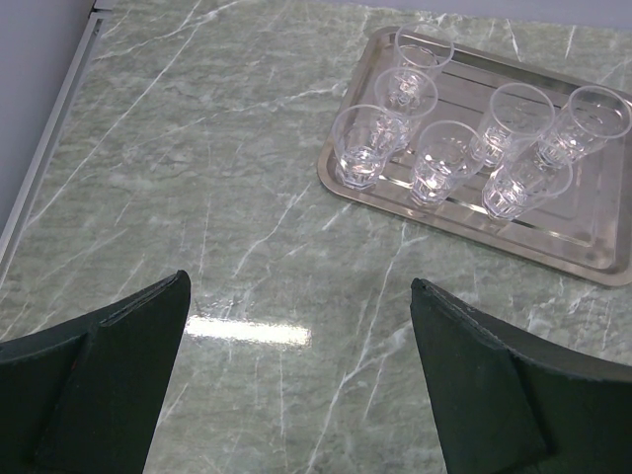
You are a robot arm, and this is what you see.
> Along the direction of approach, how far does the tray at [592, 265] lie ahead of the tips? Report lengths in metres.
Close to 0.155 m.
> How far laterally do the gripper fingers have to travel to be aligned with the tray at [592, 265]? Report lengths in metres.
Should be 0.293 m right.
